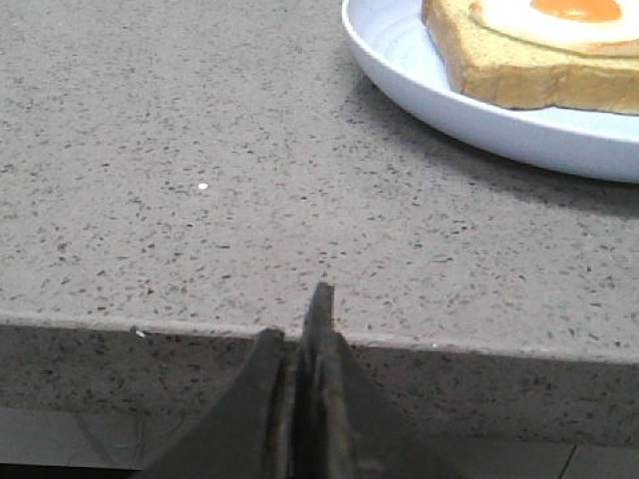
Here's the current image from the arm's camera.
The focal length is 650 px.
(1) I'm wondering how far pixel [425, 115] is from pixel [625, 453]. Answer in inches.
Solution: 5.3 in.
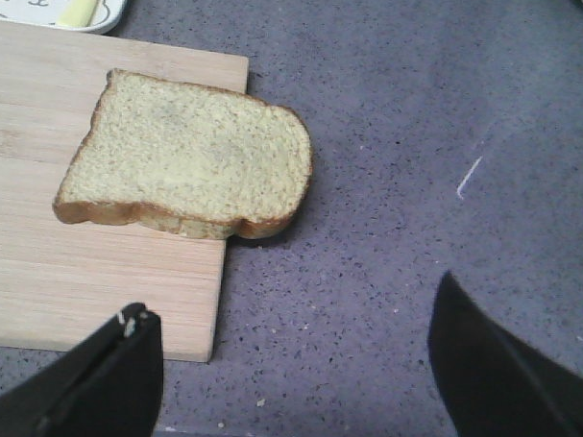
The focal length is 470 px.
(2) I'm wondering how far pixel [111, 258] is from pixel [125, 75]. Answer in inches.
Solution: 5.2 in.
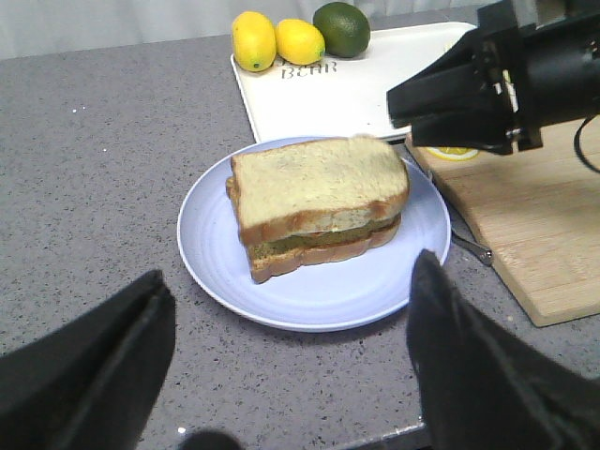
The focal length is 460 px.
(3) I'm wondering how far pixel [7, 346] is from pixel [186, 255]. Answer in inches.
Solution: 5.5 in.
